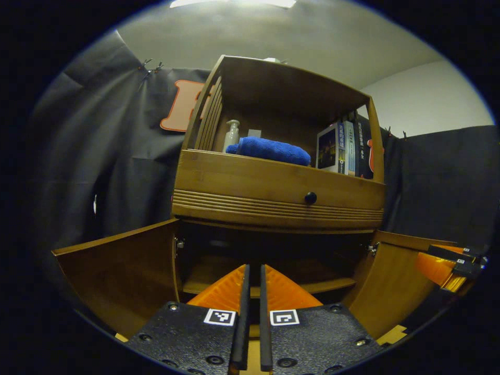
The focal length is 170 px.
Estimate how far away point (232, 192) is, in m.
0.307
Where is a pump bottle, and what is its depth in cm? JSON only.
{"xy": [232, 135], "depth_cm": 53.4}
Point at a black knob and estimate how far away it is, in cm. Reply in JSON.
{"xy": [310, 197], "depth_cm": 31.8}
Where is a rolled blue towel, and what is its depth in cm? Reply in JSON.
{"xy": [270, 150], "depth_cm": 34.7}
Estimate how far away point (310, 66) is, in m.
1.101
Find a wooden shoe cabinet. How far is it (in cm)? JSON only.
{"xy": [279, 182], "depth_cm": 32.2}
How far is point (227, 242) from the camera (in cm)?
64.3
